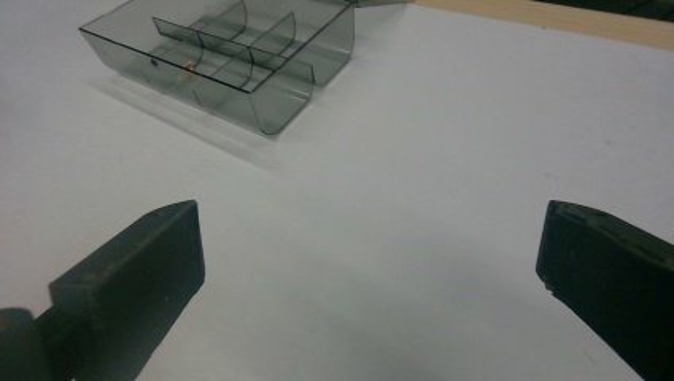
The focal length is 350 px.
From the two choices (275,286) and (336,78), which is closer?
(275,286)

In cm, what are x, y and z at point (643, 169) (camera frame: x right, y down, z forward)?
(18.0, -1.2, 20.1)

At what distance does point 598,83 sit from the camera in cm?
24.8

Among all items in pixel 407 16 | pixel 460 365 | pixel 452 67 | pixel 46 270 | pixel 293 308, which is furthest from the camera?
pixel 407 16

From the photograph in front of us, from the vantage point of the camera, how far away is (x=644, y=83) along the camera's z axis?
243 millimetres

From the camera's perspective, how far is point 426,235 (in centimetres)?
18.7

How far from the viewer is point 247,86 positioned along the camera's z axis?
278mm

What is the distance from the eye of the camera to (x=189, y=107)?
10.64 inches

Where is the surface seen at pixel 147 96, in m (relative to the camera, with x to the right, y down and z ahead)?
(-0.157, -0.078, 0.285)

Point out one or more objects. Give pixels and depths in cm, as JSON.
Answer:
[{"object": "box", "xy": [231, 54], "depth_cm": 28.6}]

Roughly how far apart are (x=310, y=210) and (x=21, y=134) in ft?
0.807

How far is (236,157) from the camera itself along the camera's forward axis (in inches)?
9.18

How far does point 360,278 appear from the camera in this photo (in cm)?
17.5

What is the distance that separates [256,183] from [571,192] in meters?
0.185

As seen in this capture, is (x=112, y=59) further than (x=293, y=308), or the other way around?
(x=112, y=59)

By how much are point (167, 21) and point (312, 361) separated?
303 millimetres

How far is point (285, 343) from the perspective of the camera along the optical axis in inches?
6.27

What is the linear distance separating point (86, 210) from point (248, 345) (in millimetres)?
143
